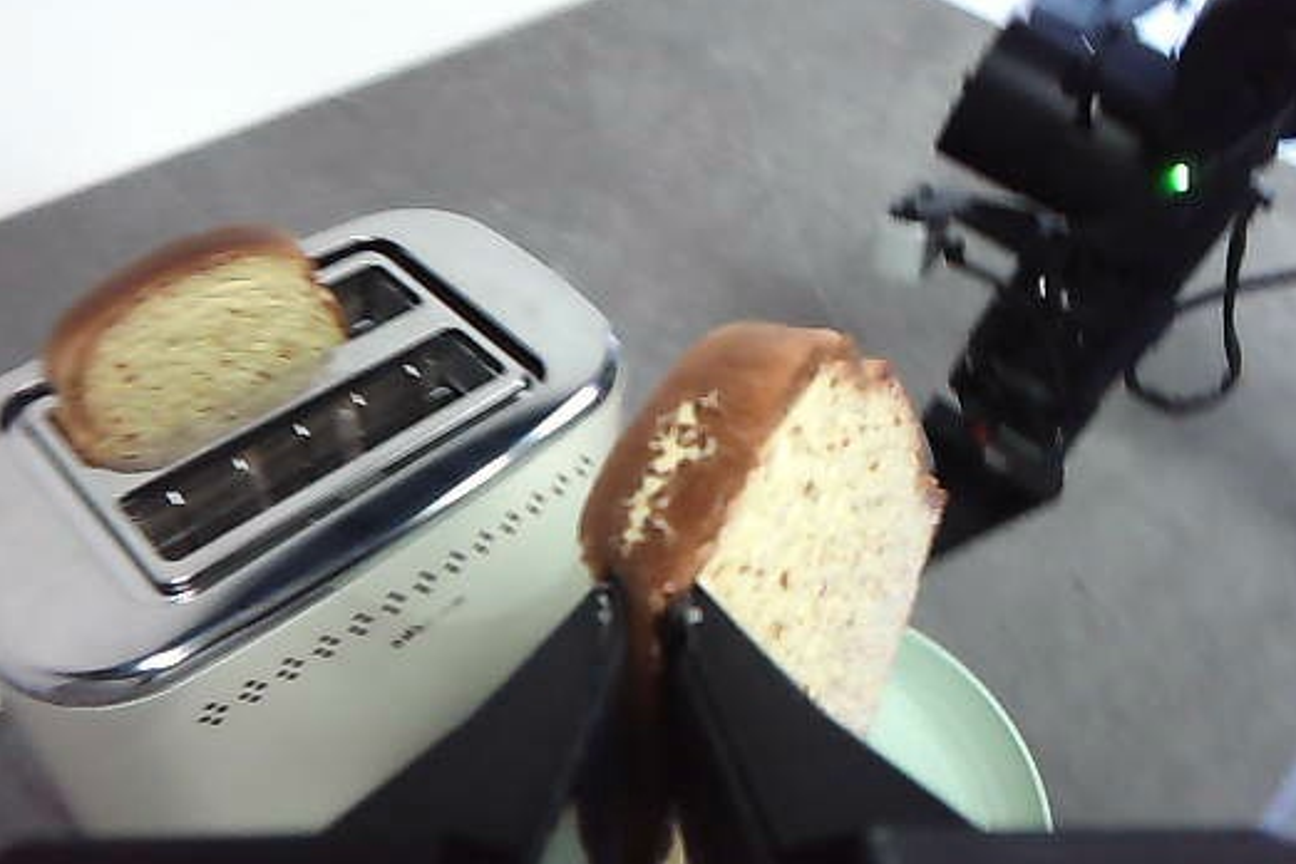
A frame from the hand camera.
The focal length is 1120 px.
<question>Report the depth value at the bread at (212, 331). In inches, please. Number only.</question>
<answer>16.1</answer>
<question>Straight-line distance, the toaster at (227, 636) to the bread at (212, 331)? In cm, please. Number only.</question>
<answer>11.7</answer>
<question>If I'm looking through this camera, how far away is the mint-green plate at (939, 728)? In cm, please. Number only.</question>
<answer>51.5</answer>
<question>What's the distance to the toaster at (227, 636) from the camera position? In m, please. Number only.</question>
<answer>0.353</answer>
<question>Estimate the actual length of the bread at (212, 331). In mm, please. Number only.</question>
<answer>100</answer>
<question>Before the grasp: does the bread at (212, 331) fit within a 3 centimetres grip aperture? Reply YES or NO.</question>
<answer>NO</answer>
